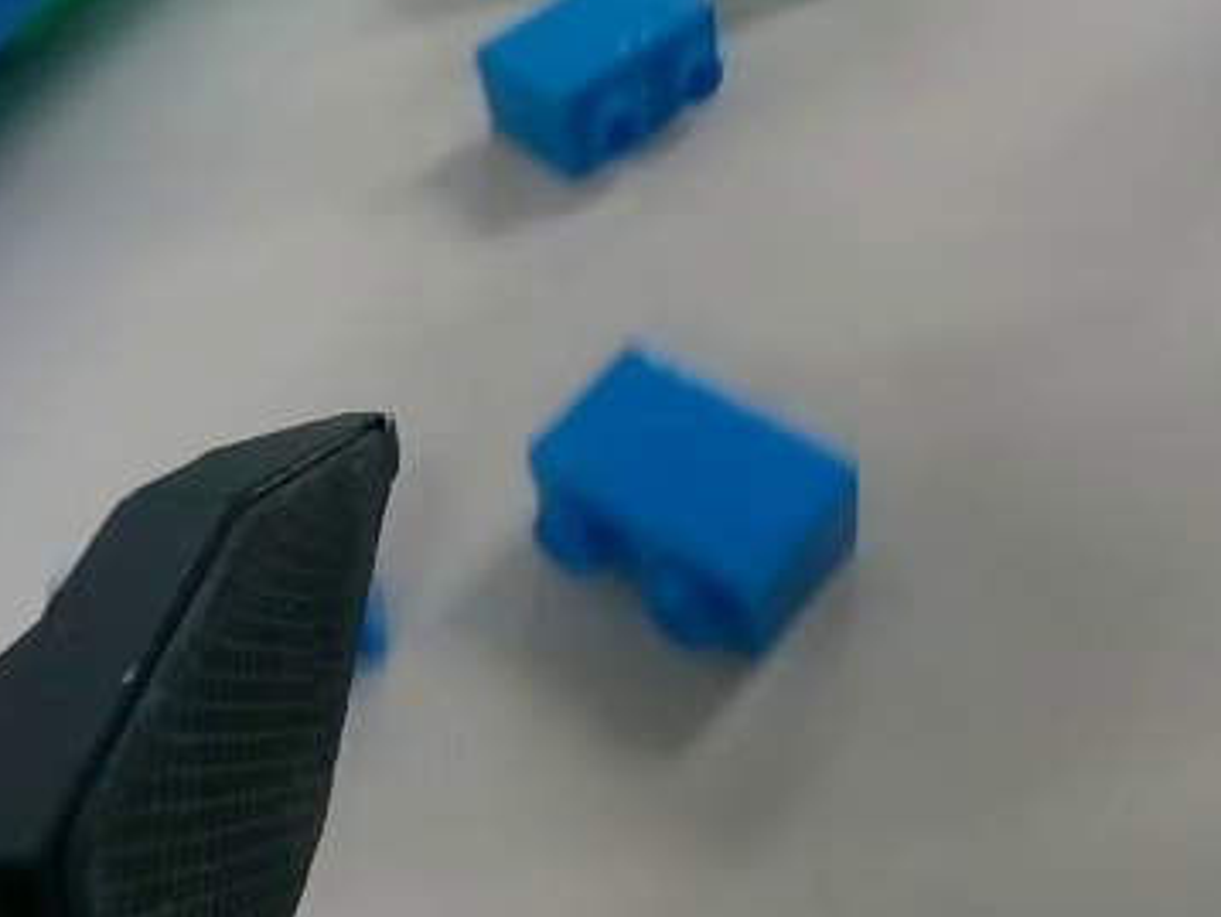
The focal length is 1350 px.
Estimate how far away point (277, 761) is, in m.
0.08
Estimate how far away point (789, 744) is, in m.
0.14
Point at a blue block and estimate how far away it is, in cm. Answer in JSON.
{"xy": [677, 489], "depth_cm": 14.6}
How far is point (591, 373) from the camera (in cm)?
17.5
